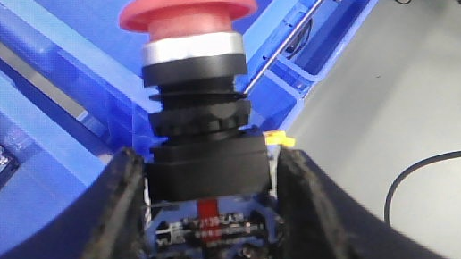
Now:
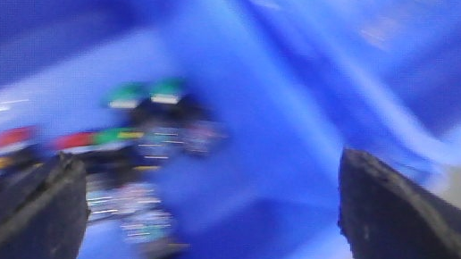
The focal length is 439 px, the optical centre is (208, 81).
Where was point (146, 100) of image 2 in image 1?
out of view
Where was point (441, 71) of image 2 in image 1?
hidden
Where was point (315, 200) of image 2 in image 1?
hidden
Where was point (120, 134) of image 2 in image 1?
out of view
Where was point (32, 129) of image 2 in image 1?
out of view
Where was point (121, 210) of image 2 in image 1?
out of view
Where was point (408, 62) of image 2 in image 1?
hidden
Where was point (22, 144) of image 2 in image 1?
out of view
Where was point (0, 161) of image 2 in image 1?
out of view
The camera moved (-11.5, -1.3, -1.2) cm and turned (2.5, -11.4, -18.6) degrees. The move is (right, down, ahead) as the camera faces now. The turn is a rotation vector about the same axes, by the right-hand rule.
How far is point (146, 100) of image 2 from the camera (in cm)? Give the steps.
In image 1: out of view, so can't triangulate
Depth ≈ 41.4 cm
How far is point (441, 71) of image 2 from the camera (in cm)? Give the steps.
In image 1: hidden, so can't triangulate
Depth ≈ 51.2 cm
